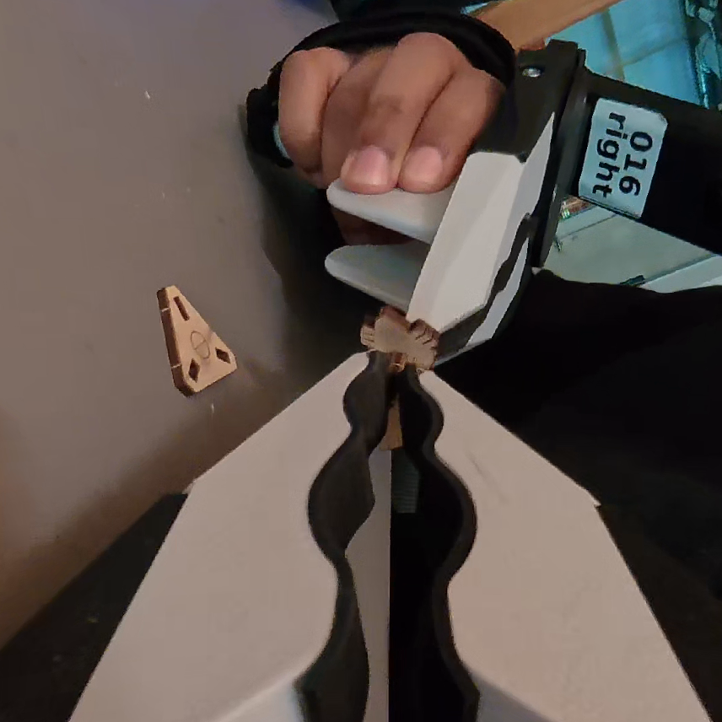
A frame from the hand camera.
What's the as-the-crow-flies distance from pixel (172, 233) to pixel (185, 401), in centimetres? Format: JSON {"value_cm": 5.4}
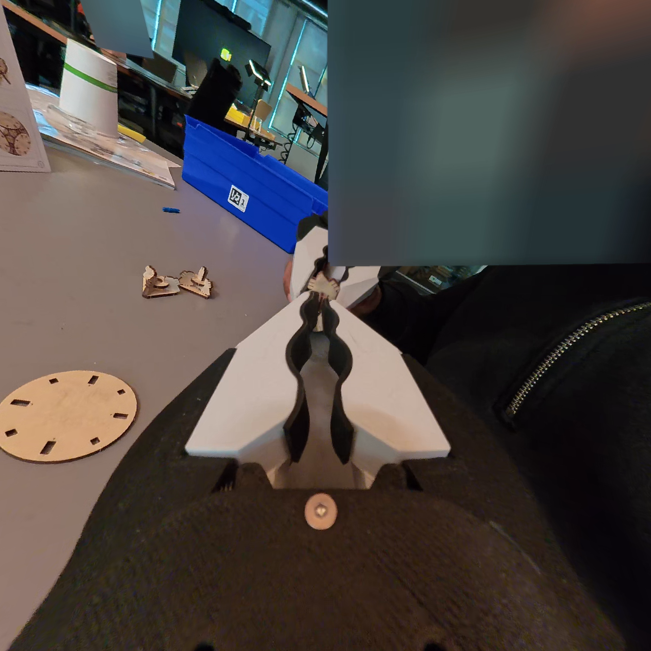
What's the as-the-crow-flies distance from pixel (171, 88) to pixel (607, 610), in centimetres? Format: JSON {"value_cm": 311.7}
